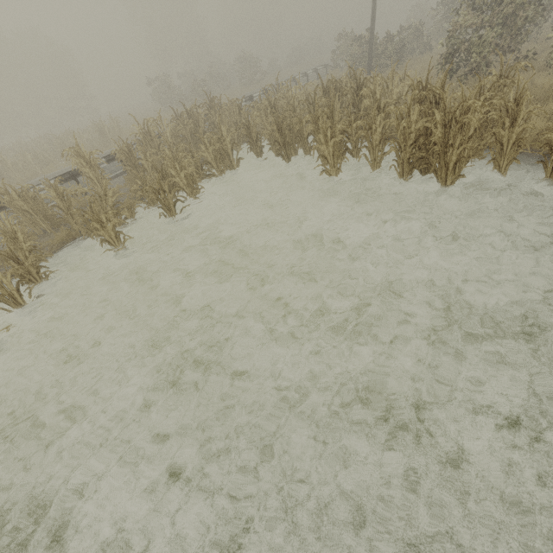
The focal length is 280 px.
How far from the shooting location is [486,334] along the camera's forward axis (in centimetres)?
356

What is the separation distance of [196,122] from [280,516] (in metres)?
13.1

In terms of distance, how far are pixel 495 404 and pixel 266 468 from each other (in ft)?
8.49

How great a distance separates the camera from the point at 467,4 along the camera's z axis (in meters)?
9.57

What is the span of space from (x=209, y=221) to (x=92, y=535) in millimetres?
6970

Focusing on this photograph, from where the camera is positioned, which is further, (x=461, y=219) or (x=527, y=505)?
(x=461, y=219)

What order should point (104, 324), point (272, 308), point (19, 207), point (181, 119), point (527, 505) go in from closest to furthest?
point (527, 505)
point (272, 308)
point (104, 324)
point (19, 207)
point (181, 119)

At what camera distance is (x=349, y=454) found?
2980 mm

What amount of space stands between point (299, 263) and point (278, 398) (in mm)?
2838

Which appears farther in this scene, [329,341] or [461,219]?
[461,219]

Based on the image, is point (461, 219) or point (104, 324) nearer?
point (461, 219)

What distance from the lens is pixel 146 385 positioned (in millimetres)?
4246

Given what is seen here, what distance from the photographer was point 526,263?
13.5ft

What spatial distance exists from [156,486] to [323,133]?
24.2 ft

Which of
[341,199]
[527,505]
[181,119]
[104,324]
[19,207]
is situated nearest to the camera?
[527,505]

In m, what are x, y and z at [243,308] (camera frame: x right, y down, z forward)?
(-0.61, 0.58, 5.11)

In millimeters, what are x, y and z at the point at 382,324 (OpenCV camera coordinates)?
(1575, 713, 4113)

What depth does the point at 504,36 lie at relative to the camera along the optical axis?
9.56 meters

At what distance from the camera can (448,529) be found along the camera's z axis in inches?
94.3

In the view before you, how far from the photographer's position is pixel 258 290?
5.39 meters

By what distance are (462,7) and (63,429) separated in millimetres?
15892
